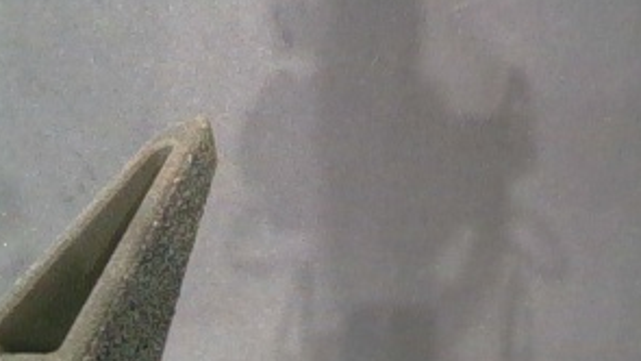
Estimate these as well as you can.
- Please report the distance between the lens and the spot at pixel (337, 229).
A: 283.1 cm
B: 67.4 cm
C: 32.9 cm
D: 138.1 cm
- C
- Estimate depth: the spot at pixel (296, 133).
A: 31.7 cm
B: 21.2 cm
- A
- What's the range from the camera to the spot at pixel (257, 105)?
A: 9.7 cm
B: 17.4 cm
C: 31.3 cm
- C
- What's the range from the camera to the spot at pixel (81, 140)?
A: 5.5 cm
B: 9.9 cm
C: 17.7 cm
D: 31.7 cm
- D
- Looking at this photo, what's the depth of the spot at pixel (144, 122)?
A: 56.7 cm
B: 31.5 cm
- B
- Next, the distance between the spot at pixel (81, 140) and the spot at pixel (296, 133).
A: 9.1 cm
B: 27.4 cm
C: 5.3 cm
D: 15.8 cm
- A
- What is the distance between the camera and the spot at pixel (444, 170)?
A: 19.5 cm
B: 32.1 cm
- B
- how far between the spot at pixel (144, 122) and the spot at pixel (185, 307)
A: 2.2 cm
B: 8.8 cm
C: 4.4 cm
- B
